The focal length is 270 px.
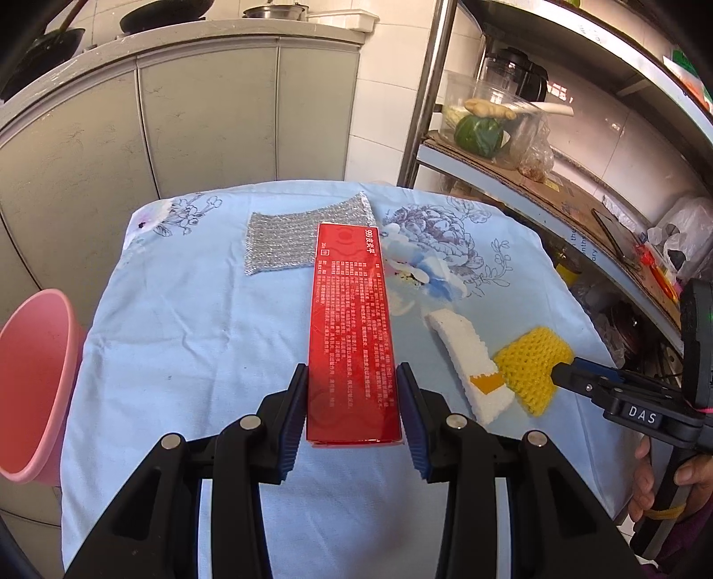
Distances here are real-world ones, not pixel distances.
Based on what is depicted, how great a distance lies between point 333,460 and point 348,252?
0.126m

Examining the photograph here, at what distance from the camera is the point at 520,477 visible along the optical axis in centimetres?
5.6

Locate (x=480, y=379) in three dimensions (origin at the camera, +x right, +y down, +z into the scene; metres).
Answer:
(0.089, 0.055, 0.174)

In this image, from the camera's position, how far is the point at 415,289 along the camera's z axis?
0.805ft

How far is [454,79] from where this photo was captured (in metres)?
0.365

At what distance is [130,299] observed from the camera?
0.619 ft

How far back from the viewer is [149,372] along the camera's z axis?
0.510 feet

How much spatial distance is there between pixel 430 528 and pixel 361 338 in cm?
12.6

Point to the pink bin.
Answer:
[33, 382]

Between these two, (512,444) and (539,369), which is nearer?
(512,444)

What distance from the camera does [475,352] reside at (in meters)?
0.186

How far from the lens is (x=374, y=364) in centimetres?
12.3

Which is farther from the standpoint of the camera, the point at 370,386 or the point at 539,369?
the point at 539,369

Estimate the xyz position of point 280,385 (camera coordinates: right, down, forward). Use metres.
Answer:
(-0.048, 0.055, 0.172)

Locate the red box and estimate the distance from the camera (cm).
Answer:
(351, 329), 13.3 cm

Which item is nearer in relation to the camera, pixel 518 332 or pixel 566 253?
pixel 518 332

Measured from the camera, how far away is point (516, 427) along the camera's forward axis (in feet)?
0.543

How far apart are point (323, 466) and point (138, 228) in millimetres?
327

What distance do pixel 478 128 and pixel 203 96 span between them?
2.032ft
